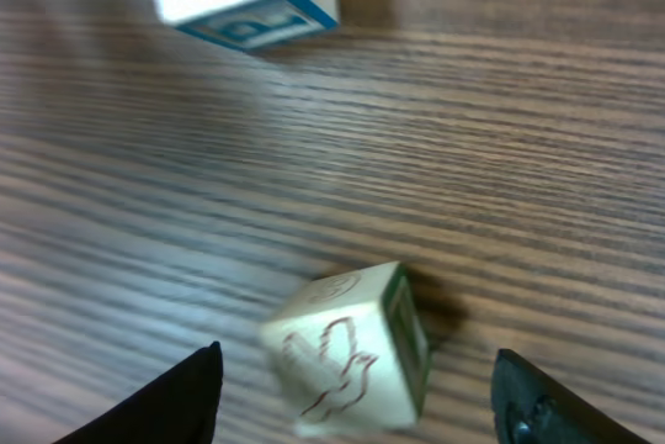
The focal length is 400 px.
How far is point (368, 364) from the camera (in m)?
0.085
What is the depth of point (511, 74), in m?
0.092
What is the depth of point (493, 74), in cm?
9.3
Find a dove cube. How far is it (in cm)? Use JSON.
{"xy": [342, 337], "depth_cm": 8.5}
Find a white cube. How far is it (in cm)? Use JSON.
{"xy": [244, 25], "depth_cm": 8.6}
